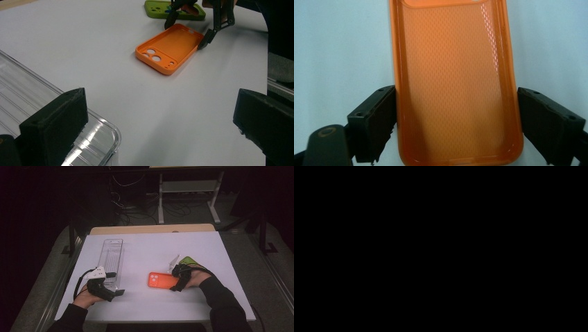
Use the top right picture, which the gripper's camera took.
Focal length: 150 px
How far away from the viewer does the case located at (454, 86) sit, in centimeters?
about 9.7 cm
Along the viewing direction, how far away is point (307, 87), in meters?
about 0.114 m
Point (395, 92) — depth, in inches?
about 3.5 in
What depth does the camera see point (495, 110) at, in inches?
about 3.8 in
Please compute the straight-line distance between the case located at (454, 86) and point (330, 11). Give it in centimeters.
about 11.9 cm
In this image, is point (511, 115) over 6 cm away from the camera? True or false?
true
